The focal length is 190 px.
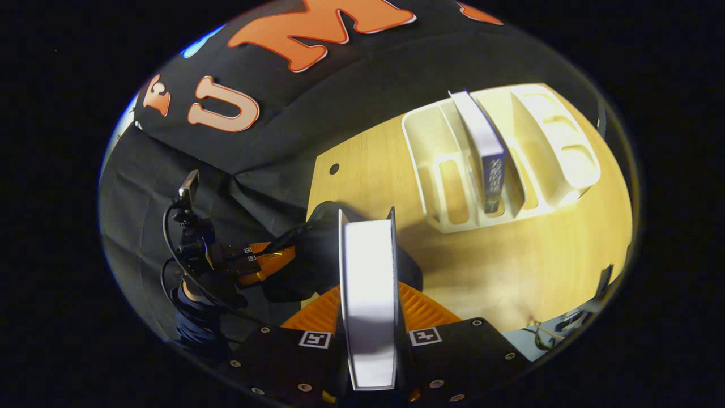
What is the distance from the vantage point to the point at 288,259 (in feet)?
0.939

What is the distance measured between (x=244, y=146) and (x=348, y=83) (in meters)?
0.543

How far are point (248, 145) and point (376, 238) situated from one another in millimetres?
806

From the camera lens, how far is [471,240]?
0.336 m

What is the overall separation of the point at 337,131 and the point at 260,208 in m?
0.644

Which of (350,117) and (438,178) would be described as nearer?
(438,178)

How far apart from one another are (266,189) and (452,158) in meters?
0.953

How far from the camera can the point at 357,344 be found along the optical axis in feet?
0.275

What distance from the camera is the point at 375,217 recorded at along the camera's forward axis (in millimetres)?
523

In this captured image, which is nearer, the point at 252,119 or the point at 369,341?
the point at 369,341

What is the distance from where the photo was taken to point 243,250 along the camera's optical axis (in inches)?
9.66

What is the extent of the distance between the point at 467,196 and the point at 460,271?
0.188 m

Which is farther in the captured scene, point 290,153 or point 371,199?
point 290,153

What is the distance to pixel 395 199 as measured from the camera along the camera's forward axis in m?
0.498

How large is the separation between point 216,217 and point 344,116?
841mm

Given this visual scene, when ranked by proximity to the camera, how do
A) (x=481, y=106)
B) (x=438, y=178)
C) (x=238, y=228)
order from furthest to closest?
(x=238, y=228) > (x=438, y=178) > (x=481, y=106)

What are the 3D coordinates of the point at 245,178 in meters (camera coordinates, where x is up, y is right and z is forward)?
(0.198, -0.668, 0.867)

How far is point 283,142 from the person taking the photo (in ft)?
2.195

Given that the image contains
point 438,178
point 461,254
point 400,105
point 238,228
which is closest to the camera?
point 461,254

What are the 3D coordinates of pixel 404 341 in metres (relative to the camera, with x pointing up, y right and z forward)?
(-0.068, 0.019, 0.061)

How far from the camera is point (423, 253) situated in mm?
398

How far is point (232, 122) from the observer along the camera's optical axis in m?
0.464

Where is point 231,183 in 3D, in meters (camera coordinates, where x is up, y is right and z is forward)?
(0.164, -0.746, 0.826)
